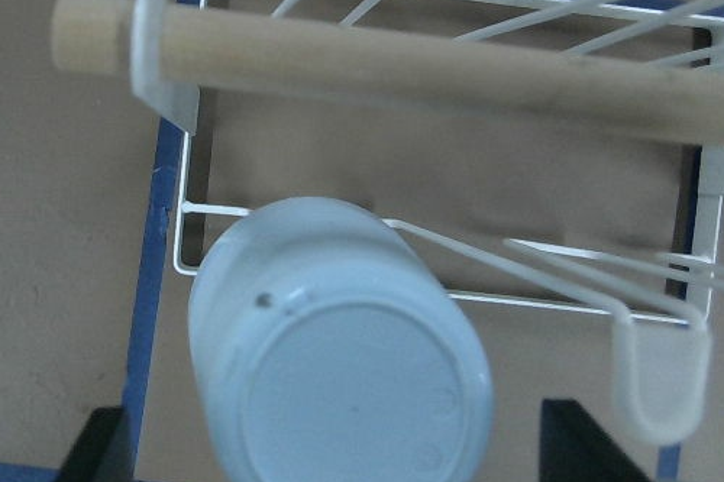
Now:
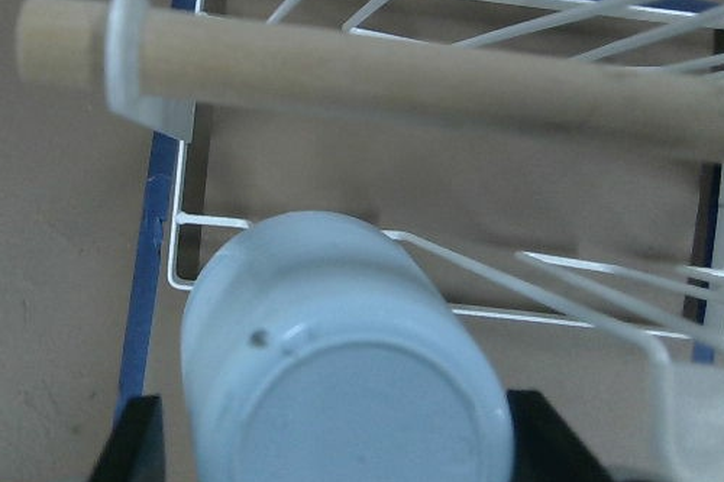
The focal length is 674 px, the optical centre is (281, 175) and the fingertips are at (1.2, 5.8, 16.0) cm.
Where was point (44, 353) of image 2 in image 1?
[55, 336]
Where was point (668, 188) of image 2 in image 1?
[649, 180]
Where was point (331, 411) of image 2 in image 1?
[329, 365]
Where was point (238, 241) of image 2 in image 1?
[240, 224]
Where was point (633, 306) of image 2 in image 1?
[616, 285]
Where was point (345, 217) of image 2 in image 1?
[341, 202]
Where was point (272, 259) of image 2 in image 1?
[274, 236]
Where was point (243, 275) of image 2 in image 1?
[249, 250]
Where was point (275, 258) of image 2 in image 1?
[277, 235]
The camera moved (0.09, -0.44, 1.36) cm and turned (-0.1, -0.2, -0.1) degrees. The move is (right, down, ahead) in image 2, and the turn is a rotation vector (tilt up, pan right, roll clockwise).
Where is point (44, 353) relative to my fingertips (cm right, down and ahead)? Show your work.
In image 1: (55, 336)
Lens distortion: small
Corrected for the turn = (55, 336) rotated by (0.1, 0.2, 0.1) degrees = (57, 334)
Parallax in y = 334 - 353 = -19 px
Pixels from centre = 334 - 175 = 159 px
Depth = (focal length · move down - pixels from centre · move ahead) / parallax = (674 · (-0.44) - 159 · 1.36) / (-19) = (-296.56 - 216.24) / (-19) = -512.8 / (-19) = 27.0 cm
Right of the camera = (x - centre x) · depth / focal length = (44 - 281) · 27.0 / 674 = -9.5 cm
Down from the camera = (y - centre y) · depth / focal length = (353 - 175) · 27.0 / 674 = 7.1 cm
From the fingertips = (right, down, depth) - fingertips = (-9.5, 7.1, 27.0) - (1.2, 5.8, 16.0) = (-10.7, 1.3, 11.0) cm
If I closed now, would that point be between the fingertips? no
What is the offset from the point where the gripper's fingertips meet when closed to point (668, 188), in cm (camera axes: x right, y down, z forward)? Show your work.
In image 1: (649, 180)
Lens distortion: small
Corrected for the turn = (649, 180) rotated by (0.1, 0.2, 0.1) degrees = (652, 179)
Parallax in x = 652 - 668 = -16 px
Pixels from centre = 652 - 281 = 371 px
Depth = (focal length · move right - pixels from centre · move ahead) / parallax = (674 · 0.09 - 371 · 1.36) / (-16) = (60.66 - 504.56) / (-16) = -443.9 / (-16) = 27.7 cm
Right of the camera = (x - centre x) · depth / focal length = (668 - 281) · 27.7 / 674 = 15.9 cm
Down from the camera = (y - centre y) · depth / focal length = (188 - 175) · 27.7 / 674 = 0.5 cm
From the fingertips = (right, down, depth) - fingertips = (15.9, 0.5, 27.7) - (1.2, 5.8, 16.0) = (14.7, -5.3, 11.7) cm
If I closed now, would that point be between the fingertips? no
